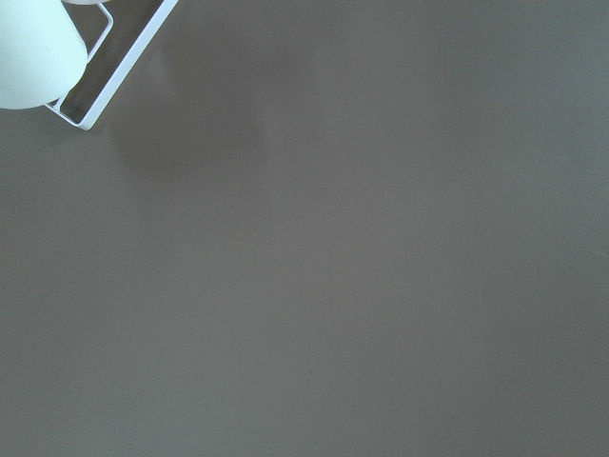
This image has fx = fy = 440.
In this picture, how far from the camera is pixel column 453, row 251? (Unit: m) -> 0.340 m
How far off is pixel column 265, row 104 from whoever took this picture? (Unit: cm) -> 35.0 cm
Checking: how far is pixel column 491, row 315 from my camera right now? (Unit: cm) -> 33.8 cm
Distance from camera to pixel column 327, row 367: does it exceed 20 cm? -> yep
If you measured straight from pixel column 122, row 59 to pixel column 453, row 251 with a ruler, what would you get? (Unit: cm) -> 30.3 cm
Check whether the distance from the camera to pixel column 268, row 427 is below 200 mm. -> nope
